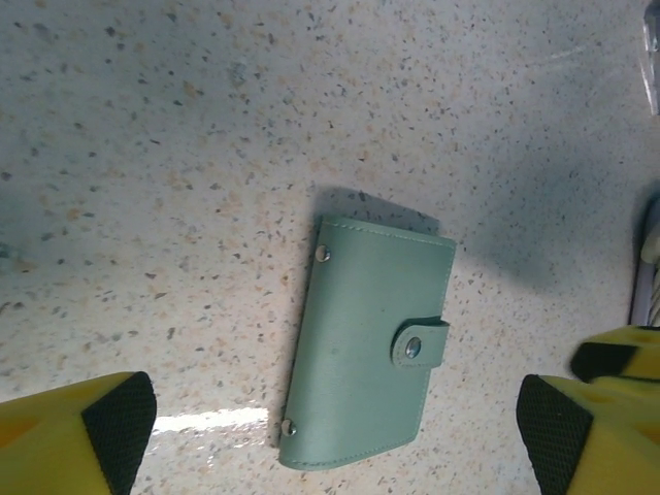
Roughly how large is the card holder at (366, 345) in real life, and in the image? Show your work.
Real size: about 10.6 cm
Opposite edges: (348, 463), (392, 228)
Apparent size = sqrt((392 - 348)^2 + (463 - 228)^2) = 239 px
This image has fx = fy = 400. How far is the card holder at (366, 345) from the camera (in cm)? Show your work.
Depth = focal length * real size / apparent size = 400 * 10.6 / 239 = 17.7 cm
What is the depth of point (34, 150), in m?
0.112
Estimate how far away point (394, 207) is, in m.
0.194
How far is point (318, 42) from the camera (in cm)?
15.9
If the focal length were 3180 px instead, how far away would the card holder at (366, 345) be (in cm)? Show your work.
Depth = focal length * real size / apparent size = 3180 * 10.6 / 239 = 141.0 cm
